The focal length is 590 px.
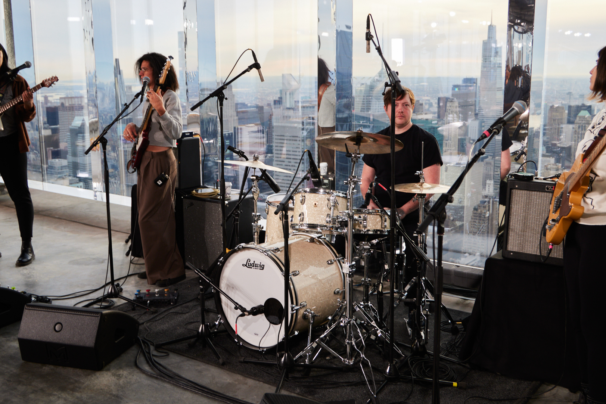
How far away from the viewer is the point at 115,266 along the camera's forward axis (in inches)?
201

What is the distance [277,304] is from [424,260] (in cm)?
124

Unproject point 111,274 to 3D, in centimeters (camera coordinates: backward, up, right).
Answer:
(-425, -53, -140)

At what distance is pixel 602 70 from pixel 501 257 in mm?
1197

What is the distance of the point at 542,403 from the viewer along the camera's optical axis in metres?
2.97

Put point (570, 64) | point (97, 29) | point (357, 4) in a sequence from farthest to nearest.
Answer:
point (97, 29)
point (357, 4)
point (570, 64)

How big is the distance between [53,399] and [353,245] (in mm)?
1759

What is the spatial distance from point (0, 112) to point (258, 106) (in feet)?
7.07

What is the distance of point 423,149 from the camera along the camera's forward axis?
388 centimetres

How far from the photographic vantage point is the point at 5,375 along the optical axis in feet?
10.4

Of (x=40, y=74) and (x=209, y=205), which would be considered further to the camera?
(x=40, y=74)

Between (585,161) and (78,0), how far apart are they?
19.1 feet

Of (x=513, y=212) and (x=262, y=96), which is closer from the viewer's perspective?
(x=513, y=212)

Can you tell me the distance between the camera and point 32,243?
5.87 meters

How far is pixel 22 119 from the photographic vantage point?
4749mm

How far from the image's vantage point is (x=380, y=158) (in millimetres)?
3991

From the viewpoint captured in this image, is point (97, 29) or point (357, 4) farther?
point (97, 29)

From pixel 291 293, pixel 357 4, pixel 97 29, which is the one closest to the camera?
pixel 291 293

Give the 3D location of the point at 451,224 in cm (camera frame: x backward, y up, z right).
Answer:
(-455, -17, 113)

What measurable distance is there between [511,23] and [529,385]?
236 centimetres

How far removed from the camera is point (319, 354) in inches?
134

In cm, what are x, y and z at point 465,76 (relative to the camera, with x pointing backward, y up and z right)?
(-432, 91, 118)

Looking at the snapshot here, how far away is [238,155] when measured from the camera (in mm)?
4701
